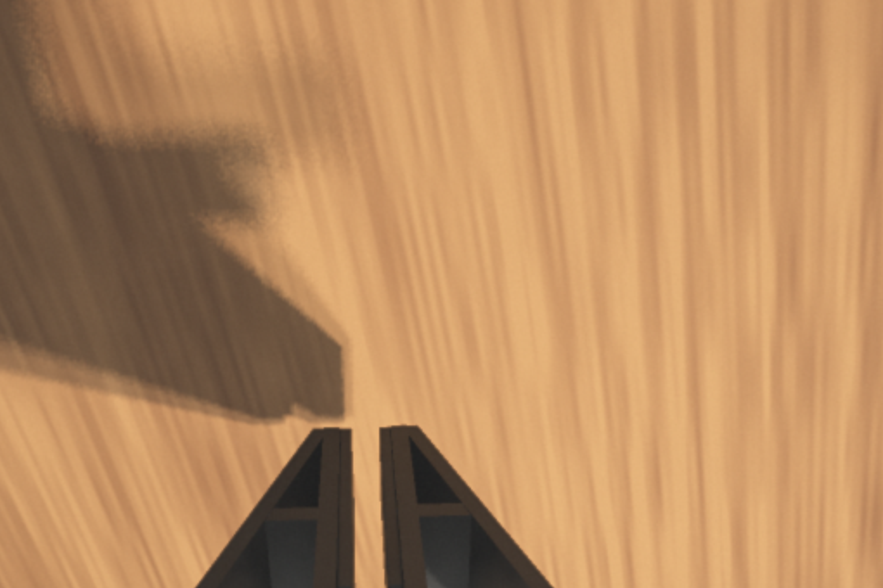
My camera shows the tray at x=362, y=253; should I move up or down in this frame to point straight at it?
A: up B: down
A
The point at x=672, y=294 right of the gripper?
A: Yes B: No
A
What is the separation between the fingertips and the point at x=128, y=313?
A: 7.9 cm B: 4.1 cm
B
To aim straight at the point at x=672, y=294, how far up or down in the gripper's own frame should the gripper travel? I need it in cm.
up 2.0 cm
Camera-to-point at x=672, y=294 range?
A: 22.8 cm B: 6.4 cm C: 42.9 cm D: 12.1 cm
D
